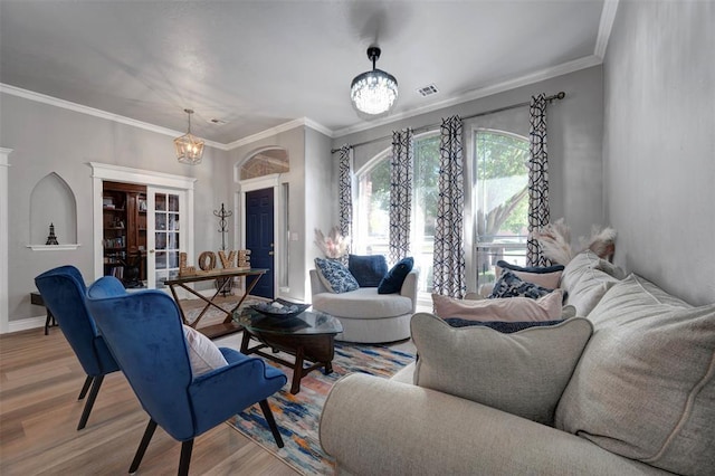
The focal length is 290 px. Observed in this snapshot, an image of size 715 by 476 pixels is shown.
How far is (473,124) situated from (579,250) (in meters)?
2.07

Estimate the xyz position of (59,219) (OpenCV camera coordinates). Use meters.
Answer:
(-4.09, -0.25, 4.04)

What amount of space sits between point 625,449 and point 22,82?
580 centimetres

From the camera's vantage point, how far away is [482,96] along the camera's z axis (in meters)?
3.81

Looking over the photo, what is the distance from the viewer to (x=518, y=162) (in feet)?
11.9

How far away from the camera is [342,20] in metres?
2.54

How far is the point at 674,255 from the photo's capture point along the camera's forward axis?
1.28 m

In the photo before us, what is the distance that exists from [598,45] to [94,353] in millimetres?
4816

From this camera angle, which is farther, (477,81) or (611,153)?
(477,81)

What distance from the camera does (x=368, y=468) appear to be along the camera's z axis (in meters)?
0.76

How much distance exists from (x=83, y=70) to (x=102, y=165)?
1442 millimetres

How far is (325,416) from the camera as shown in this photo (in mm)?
842

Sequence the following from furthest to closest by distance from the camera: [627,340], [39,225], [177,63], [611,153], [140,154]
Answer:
1. [140,154]
2. [39,225]
3. [177,63]
4. [611,153]
5. [627,340]

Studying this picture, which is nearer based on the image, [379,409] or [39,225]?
[379,409]

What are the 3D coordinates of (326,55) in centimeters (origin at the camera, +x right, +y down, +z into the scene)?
(-32, -190, 305)

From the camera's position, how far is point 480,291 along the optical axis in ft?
9.07

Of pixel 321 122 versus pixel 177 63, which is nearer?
pixel 177 63

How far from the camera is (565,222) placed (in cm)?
330

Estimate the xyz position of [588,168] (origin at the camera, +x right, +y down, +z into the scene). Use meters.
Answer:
(2.47, -0.75, 3.15)

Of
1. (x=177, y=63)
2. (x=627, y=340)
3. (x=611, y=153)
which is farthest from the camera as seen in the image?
(x=177, y=63)

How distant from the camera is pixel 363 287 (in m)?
3.76

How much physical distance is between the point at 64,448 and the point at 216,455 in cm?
86

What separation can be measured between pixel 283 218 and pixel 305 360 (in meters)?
3.15
